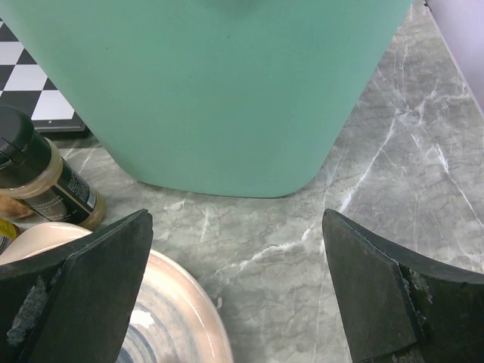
Q1. Which side of the frame should the arm head for if it wants to touch the round black lid at pixel (26,153): right or left?
A1. Left

Q2. When the gripper slides sideways to push the round black lid at pixel (26,153), which side of the gripper trails, right or left, from the camera's view?
A2. Right

